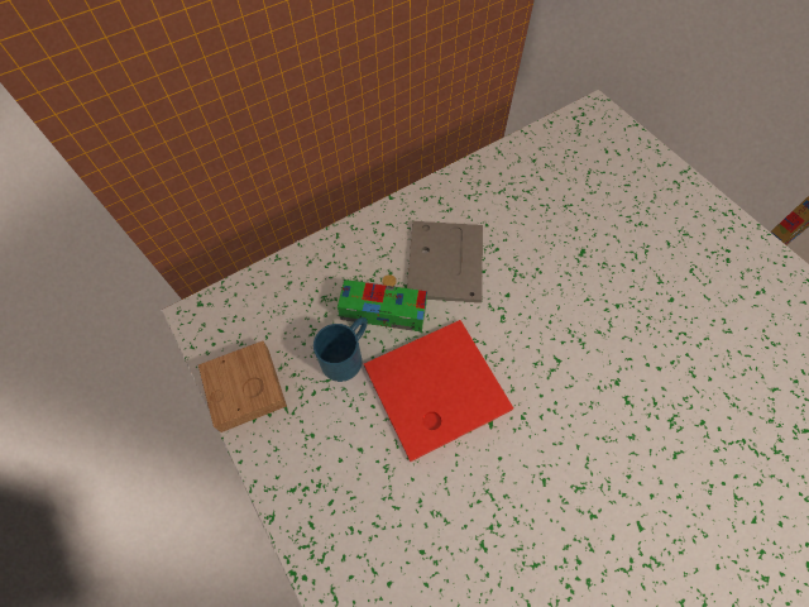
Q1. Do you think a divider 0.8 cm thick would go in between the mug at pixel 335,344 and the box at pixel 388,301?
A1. Yes.

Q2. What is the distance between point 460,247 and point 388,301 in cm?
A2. 19.2

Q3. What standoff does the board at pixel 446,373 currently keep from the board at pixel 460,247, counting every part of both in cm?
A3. 4.1

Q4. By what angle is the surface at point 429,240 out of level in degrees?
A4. 1

